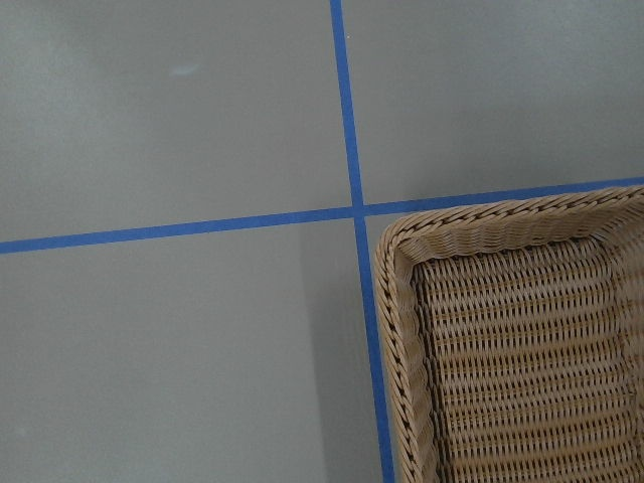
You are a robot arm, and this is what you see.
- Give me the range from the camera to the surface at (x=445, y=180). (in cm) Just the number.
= 41.8
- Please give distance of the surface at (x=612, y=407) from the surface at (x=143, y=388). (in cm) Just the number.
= 39.4
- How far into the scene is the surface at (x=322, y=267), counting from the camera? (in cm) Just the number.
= 41.0
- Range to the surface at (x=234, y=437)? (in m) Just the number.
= 0.396
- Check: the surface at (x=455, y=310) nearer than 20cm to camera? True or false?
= false
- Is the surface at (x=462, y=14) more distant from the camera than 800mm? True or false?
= false
